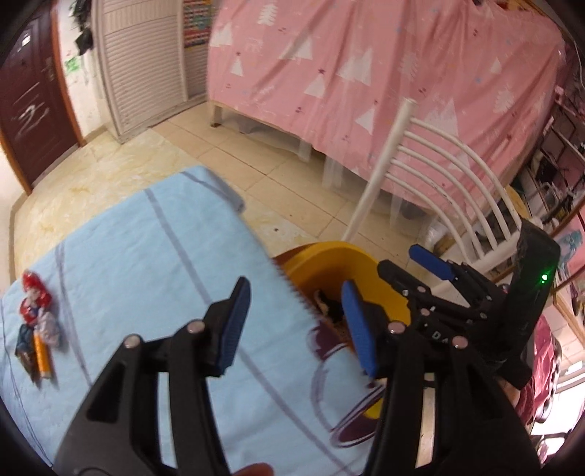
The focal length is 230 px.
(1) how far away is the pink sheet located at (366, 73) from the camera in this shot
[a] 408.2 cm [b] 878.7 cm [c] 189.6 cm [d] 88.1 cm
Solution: d
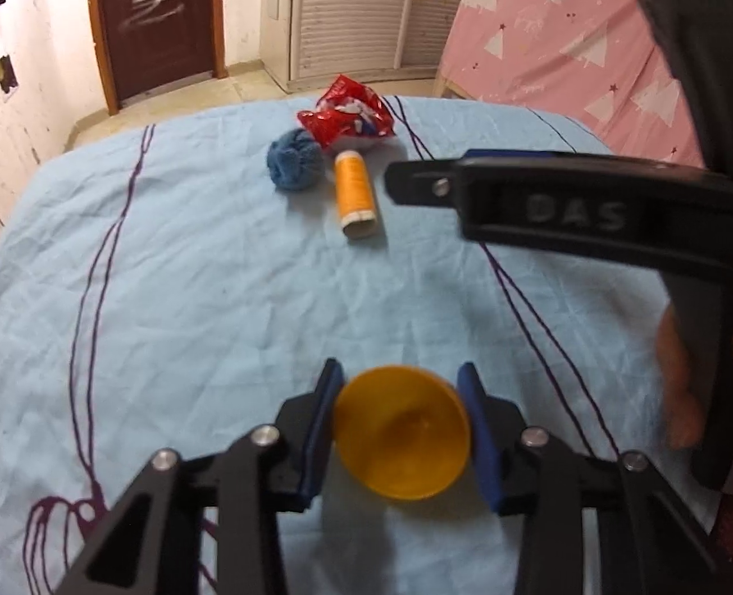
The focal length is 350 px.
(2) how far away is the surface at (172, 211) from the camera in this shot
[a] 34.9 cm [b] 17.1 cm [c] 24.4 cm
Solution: b
